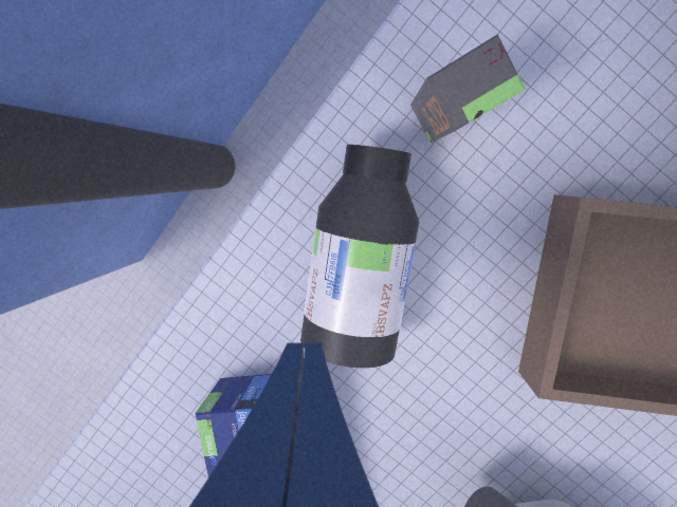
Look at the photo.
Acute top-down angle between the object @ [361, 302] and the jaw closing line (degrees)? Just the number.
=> 82
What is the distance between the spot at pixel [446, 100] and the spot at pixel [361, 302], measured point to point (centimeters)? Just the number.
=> 8.7
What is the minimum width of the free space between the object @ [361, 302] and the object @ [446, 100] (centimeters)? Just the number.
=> 1.3
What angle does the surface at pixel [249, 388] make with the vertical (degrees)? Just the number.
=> 0
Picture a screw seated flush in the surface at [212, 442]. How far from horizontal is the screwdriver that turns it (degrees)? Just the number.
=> 90
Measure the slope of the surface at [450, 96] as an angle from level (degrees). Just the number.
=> 0
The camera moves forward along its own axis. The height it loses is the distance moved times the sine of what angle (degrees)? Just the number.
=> 78
